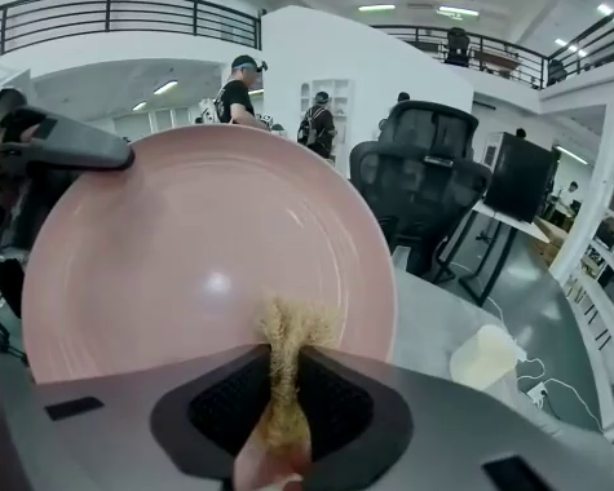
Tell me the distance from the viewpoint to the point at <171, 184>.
0.137 m

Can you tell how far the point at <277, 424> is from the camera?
0.092 m

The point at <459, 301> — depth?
0.412 m

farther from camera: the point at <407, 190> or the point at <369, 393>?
The point at <407, 190>

